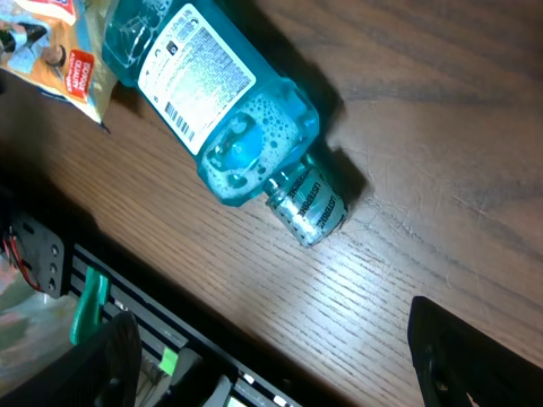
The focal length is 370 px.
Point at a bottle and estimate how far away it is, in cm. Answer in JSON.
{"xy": [238, 112], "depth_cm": 18.1}
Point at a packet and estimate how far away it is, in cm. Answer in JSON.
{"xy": [46, 32], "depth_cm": 24.0}
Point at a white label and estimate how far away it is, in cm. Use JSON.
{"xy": [195, 78], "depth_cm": 18.8}
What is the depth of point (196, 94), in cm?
19.0
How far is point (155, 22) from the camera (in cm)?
19.0
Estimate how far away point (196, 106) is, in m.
0.192
